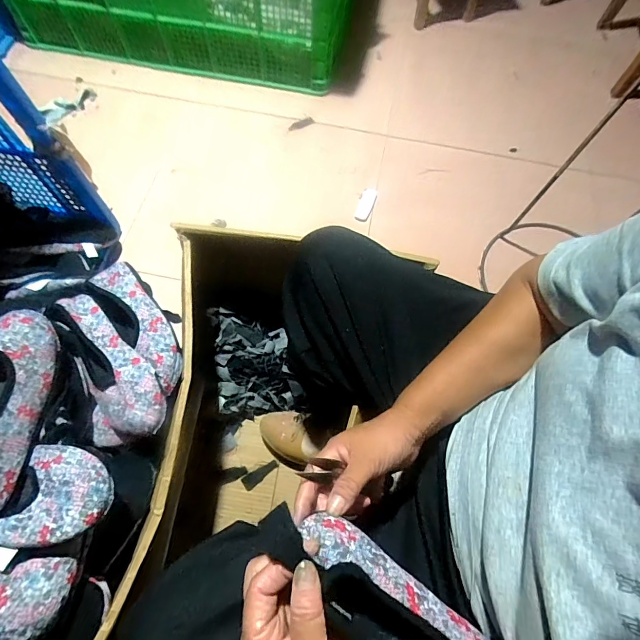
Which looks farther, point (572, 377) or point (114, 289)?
point (114, 289)

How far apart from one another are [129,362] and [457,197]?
1009 millimetres

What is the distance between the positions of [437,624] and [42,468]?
450 mm

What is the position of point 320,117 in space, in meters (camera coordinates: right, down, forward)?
(0.001, -0.622, 1.189)

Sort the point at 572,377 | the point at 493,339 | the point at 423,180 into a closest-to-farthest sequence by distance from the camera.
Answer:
the point at 572,377 → the point at 493,339 → the point at 423,180

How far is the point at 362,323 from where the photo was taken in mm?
495

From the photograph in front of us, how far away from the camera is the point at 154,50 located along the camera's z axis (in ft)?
4.327

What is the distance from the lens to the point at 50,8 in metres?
1.254

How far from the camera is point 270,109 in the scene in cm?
121.4

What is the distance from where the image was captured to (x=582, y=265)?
323 millimetres

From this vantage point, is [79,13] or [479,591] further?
[79,13]

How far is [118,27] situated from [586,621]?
1.757 m

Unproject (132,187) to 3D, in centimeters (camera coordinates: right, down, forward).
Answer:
(-64.0, -45.2, 132.2)

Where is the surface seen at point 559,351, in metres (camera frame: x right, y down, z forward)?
(0.200, 0.027, 0.324)

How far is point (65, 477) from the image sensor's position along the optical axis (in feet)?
1.471

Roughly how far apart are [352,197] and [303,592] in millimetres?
1115

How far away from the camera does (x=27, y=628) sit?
0.399 metres

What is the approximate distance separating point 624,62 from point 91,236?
2059 mm

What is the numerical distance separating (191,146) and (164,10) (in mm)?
392

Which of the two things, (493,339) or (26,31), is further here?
(26,31)

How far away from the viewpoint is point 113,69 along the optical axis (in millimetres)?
1329

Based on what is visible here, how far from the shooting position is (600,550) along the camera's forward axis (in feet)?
0.755

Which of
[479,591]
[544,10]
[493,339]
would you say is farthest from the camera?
[544,10]
